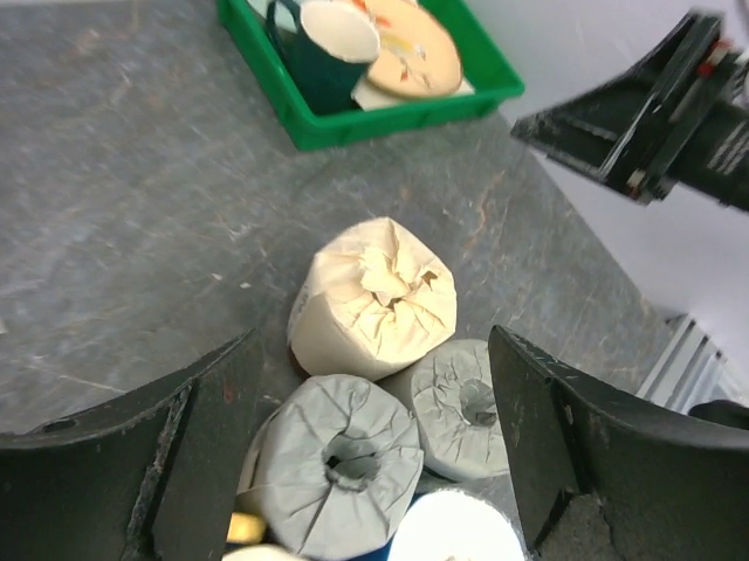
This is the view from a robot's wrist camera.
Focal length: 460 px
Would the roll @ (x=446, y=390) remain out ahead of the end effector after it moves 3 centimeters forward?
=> Yep.
